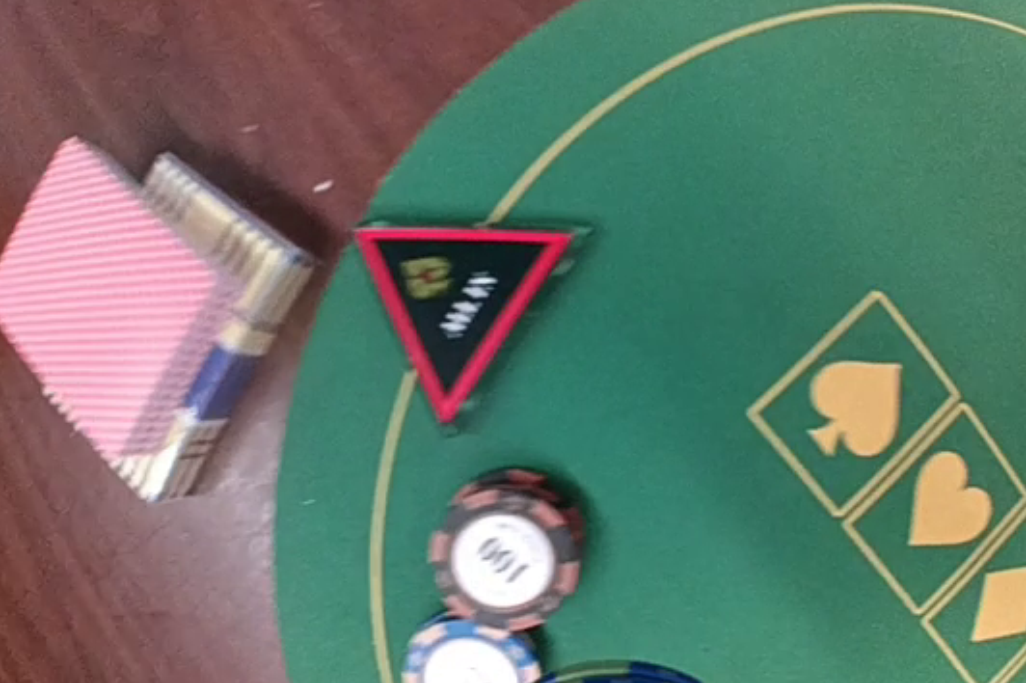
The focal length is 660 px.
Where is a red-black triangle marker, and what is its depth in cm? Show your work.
Location: (458, 286)
Edges: (463, 402), (465, 228)
Span in pixels = sqrt((465 - 463)**2 + (402 - 228)**2) = 174 px
Physical span ~ 4.8 cm
Depth = focal length * physical span / span in pixels = 660 * 4.8 / 174 = 18.2 cm
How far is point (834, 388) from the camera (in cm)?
18.5
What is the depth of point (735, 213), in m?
0.18
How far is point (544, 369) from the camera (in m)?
0.18
